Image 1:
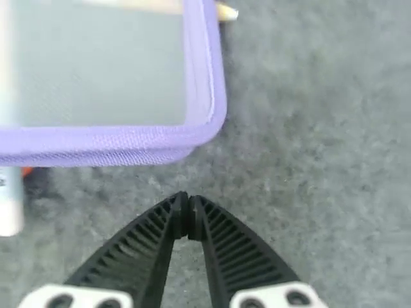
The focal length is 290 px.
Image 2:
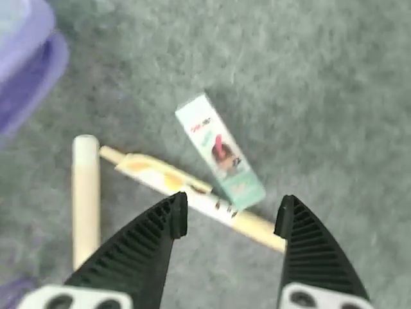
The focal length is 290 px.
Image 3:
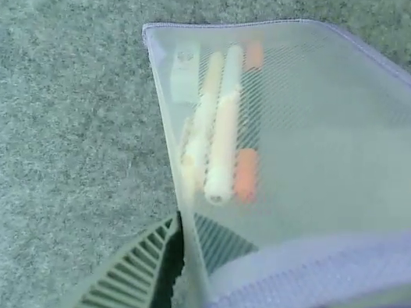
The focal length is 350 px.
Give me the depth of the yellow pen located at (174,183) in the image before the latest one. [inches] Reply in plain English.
The camera is 5.9 inches from the yellow pen located at (174,183) in the image before the latest one.

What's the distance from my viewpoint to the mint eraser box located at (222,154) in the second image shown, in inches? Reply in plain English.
Looks like 5.4 inches.

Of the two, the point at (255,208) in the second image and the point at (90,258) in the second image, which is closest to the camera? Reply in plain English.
Should be the point at (90,258) in the second image.

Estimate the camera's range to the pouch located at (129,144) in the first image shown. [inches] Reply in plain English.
Roughly 4.6 inches.

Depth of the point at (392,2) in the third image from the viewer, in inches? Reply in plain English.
Its depth is about 10.4 inches.

